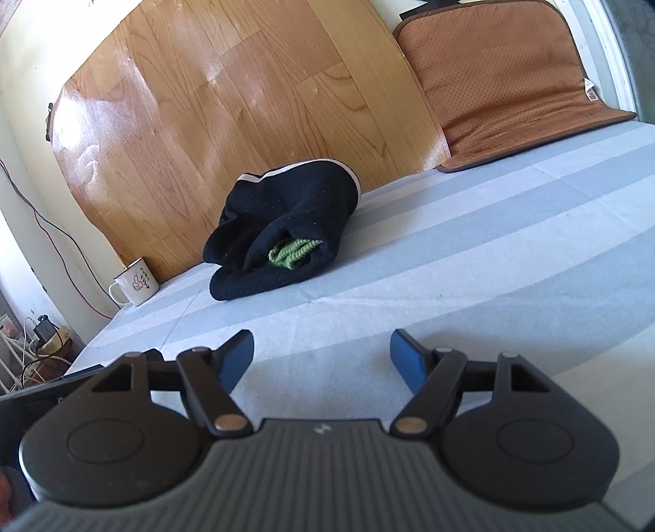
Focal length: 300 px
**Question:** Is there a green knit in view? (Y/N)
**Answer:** Y

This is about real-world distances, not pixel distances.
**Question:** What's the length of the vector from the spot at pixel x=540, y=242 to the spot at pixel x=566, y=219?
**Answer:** approx. 3.2 centimeters

